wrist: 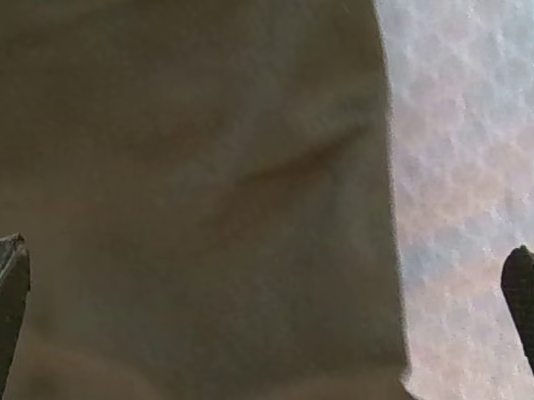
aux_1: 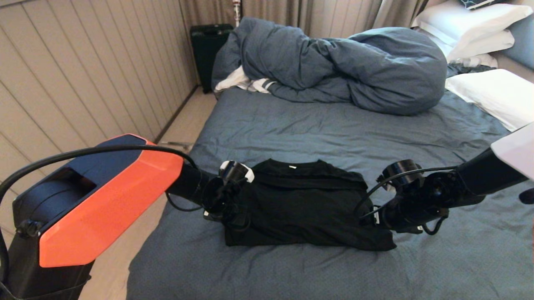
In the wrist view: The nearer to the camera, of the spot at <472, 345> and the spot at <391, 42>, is the spot at <391, 42>.
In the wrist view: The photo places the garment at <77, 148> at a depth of 15.1cm.
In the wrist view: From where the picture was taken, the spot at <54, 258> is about 16.0cm away.
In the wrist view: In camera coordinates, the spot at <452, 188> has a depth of 15.3cm.
